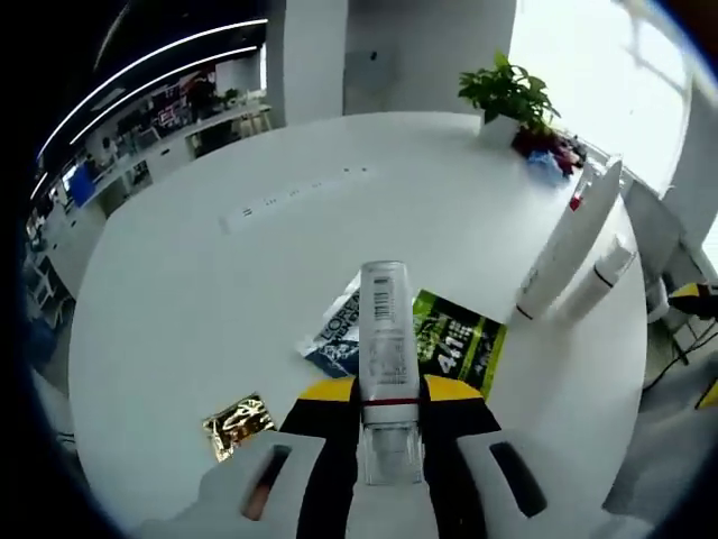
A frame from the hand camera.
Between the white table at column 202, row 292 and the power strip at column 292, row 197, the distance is 20.7 cm.
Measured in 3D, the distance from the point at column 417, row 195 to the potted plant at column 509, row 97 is 56.9 cm.
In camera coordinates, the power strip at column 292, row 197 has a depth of 34.8 cm.
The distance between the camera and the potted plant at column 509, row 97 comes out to 50.5 cm.
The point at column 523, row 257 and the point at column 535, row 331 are 11.8 cm apart.
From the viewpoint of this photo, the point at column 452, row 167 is 47.1 cm away.
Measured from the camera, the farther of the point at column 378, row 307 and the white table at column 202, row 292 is the white table at column 202, row 292.
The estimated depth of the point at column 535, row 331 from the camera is 20.7 cm.
